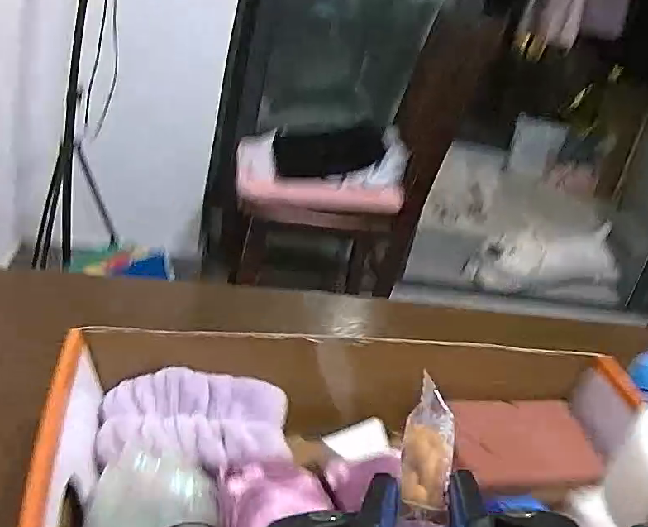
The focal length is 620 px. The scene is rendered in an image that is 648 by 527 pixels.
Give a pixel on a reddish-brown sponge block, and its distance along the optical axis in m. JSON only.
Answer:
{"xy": [520, 442], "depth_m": 0.335}

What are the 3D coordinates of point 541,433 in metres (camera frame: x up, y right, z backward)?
(-0.101, 0.129, -0.344)

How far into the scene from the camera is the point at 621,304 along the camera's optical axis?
2273 mm

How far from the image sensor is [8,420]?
0.323 m

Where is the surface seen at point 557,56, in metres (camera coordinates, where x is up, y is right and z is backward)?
(1.168, 1.232, -3.098)

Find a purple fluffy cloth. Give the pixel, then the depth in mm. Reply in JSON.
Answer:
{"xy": [193, 408], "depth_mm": 300}

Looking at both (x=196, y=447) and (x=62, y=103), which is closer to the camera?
(x=196, y=447)

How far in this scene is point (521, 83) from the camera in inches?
127.65

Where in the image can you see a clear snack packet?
[426, 457]

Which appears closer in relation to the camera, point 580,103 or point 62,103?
point 62,103

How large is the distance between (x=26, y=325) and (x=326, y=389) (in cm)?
22.9

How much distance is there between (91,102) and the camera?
1.545m

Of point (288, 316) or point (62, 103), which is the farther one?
point (62, 103)

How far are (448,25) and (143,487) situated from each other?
4.809 ft

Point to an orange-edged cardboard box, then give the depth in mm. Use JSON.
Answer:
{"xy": [50, 436], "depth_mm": 236}

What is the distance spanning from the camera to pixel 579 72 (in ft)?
10.406

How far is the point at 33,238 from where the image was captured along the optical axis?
1724 millimetres

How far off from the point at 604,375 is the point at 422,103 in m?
1.239

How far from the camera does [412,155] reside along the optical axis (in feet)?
4.868

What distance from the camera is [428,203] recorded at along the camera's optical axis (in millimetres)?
2736

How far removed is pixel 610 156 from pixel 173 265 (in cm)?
266.3
